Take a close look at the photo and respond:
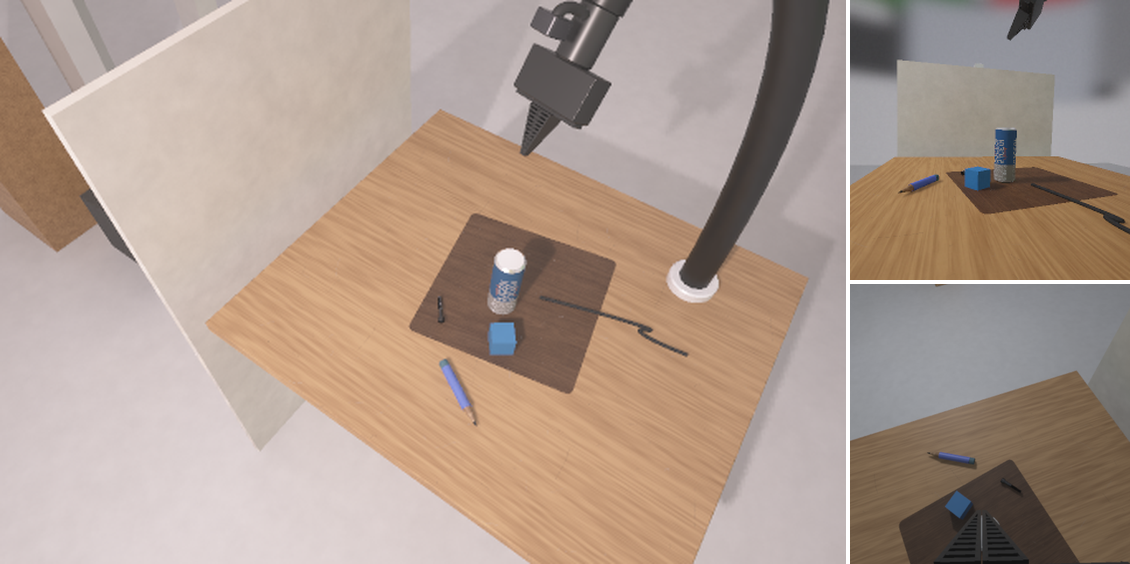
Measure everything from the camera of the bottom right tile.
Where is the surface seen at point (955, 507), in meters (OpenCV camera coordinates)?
(-0.075, 0.179, 0.452)

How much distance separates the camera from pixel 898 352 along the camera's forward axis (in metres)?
1.917

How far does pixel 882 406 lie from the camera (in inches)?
64.25

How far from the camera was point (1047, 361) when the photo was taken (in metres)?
1.773

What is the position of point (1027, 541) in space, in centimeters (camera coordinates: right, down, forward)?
(8.0, 25.0, 45.0)

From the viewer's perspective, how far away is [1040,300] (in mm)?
2194

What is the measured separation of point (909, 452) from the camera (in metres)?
0.563

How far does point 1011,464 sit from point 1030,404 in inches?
7.43

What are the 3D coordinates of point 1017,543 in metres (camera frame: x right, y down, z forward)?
(0.058, 0.254, 0.449)

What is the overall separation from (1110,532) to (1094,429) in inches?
9.73

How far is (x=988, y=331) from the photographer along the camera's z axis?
1.995 meters

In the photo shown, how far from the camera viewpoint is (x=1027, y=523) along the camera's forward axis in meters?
0.467

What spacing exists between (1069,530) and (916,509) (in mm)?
347

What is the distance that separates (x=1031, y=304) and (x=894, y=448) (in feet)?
7.095

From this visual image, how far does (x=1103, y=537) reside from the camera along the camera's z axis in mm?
447

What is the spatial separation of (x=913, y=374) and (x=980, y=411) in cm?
136.8

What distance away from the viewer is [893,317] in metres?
2.178

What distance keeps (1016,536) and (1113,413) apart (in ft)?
1.718
